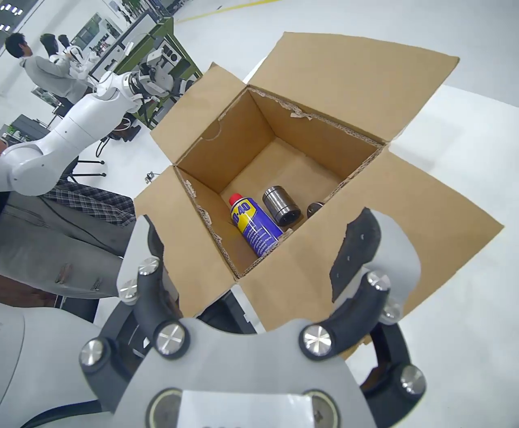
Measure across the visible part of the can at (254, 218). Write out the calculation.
True span ≈ 6.0 cm
Edges: (240, 232), (263, 211)
Span in the image = sqrt((263 - 240)^2 + (232 - 211)^2) = 31 px
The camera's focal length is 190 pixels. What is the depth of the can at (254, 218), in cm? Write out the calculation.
Depth = focal length * true span / span in the image = 190 * 6.0 / 31 = 36.8 cm
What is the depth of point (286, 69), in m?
0.34
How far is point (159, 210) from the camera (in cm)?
35.8
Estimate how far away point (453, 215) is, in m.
0.16
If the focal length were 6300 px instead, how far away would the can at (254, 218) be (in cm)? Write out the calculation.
Depth = focal length * true span / span in the image = 6300 * 6.0 / 31 = 1219.4 cm
